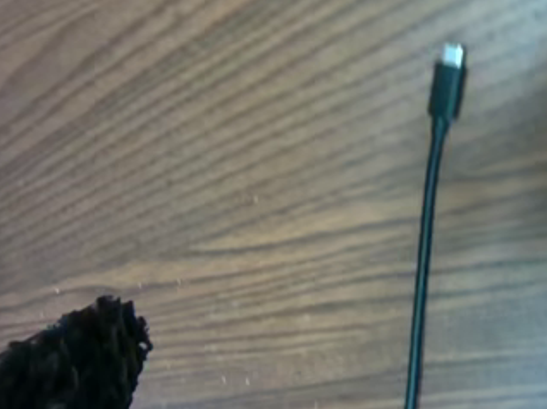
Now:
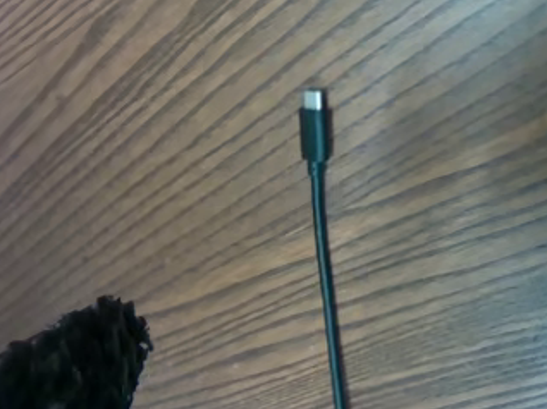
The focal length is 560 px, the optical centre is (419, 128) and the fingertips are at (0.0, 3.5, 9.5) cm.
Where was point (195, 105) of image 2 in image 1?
[319, 44]
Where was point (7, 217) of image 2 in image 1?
[97, 126]
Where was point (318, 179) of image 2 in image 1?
[440, 137]
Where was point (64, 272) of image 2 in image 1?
[144, 192]
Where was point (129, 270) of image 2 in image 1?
[214, 201]
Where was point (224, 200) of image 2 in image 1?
[330, 144]
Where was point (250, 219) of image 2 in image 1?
[354, 168]
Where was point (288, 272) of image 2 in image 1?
[383, 229]
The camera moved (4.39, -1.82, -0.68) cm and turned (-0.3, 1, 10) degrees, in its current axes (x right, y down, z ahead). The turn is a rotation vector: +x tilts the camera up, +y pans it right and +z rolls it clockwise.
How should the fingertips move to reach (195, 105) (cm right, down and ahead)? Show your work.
In image 1: (319, 44)
Lens distortion: small
Without the rotation = (319, 44) rotated by (0.3, -1, -10) degrees = (295, 60)
Shift in x = 295 - 195 = 100 px
Pixels from centre = 295 - 419 = -124 px
Depth = (focal length × move right - pixels from centre × move ahead) / shift = (560 × 4.39 - (-124) × (-0.68)) / 100 = (2458.4 - 84.32) / 100 = 2374.08 / 100 = 23.7 cm
Right of the camera = (x - centre x) × depth / focal length = (195 - 419) × 23.7 / 560 = -9.5 cm
Down from the camera = (y - centre y) × depth / focal length = (105 - 128) × 23.7 / 560 = -1.0 cm
Offset = (right, down, depth) - fingertips = (-9.5, -1.0, 23.7) - (0.0, 3.5, 9.5) = (-9.5, -4.5, 14.2) cm
Between the fingers? no
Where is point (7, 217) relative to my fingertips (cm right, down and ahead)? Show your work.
In image 1: (97, 126)
Lens distortion: small
Without the rotation = (97, 126) rotated by (0.3, -1, -10) degrees = (88, 180)
Shift in x = 88 - 7 = 81 px
Pixels from centre = 88 - 419 = -331 px
Depth = (focal length × move right - pixels from centre × move ahead) / shift = (560 × 4.39 - (-331) × (-0.68)) / 81 = (2458.4 - 225.08) / 81 = 2233.32 / 81 = 27.6 cm
Right of the camera ≈ -20.5 cm
Down from the camera ≈ 4.5 cm
Offset = (right, down, depth) - fingertips = (-20.5, 4.5, 27.6) - (0.0, 3.5, 9.5) = (-20.5, 1.0, 18.1) cm
Between the fingers? no
